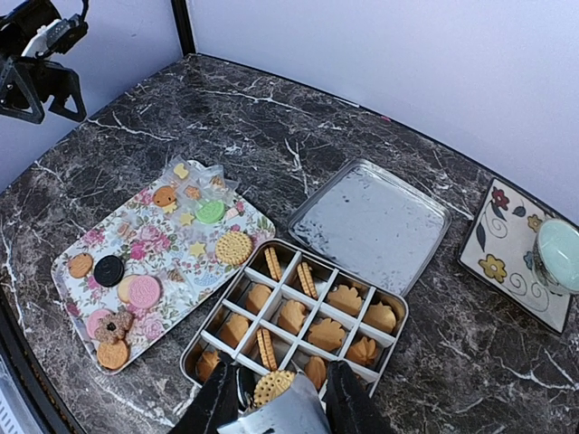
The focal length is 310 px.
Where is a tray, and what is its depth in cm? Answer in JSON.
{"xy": [366, 221], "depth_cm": 42.7}
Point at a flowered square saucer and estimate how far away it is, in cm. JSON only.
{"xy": [495, 253], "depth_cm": 37.7}
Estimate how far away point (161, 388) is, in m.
0.303
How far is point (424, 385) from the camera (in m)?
0.294
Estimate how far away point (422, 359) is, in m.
0.313
